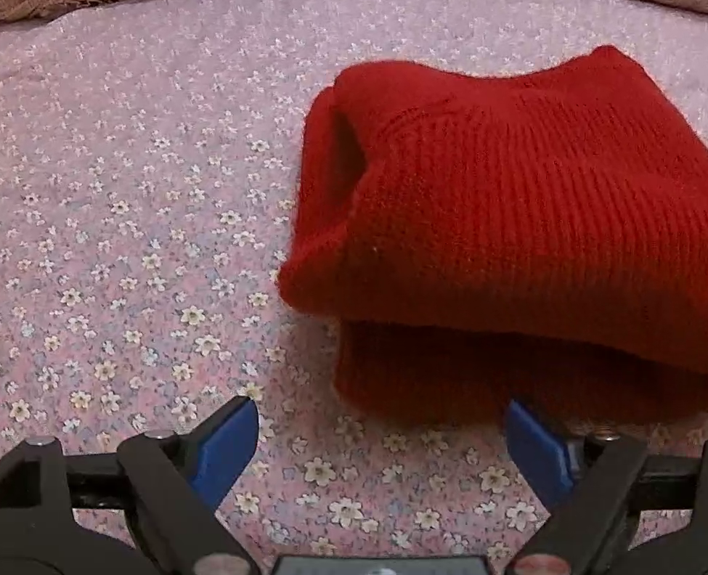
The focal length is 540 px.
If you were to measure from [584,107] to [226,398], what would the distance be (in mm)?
223

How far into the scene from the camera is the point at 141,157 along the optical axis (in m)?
0.35

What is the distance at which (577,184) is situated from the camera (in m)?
0.18

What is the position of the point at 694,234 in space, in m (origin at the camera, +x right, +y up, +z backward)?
(0.126, 0.020, -0.173)

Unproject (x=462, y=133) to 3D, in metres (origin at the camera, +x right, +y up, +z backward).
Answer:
(0.040, 0.057, -0.191)

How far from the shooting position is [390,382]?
0.662ft

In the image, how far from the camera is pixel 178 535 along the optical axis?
6.7 centimetres

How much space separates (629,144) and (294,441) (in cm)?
20.0

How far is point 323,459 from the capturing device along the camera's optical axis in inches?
8.49

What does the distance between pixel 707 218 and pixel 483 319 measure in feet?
0.33

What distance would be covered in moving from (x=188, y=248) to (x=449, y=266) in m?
0.18

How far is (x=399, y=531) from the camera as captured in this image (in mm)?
197

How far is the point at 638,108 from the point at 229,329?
0.24 m

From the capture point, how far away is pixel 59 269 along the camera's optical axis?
277mm

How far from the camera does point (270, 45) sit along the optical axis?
0.47 metres

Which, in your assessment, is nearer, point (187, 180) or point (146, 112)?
point (187, 180)

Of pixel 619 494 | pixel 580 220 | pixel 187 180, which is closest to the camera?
pixel 619 494

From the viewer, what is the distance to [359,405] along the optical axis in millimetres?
204

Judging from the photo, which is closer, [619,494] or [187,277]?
[619,494]

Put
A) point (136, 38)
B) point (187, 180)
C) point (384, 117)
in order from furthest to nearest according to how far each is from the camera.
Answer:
point (136, 38) > point (187, 180) > point (384, 117)

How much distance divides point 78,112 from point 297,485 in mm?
353

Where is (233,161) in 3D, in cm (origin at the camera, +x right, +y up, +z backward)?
(-8.0, 8.3, -34.7)

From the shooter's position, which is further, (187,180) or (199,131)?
(199,131)
